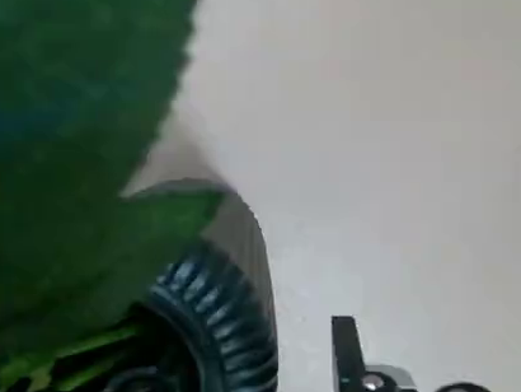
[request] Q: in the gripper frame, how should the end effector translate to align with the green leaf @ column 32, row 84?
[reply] 13.2 cm left and 8.4 cm up
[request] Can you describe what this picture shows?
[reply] A close, blurry view of a large green shape with a jagged edge and a dark ribbed round object against a pale surface, with part of a black mechanism at the bottom right.
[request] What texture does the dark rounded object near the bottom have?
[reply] Ribbed, with raised ridges
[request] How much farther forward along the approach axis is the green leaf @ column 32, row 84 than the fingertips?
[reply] 11.0 cm
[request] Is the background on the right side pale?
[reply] Yes, it's pale
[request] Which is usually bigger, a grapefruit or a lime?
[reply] A grapefruit
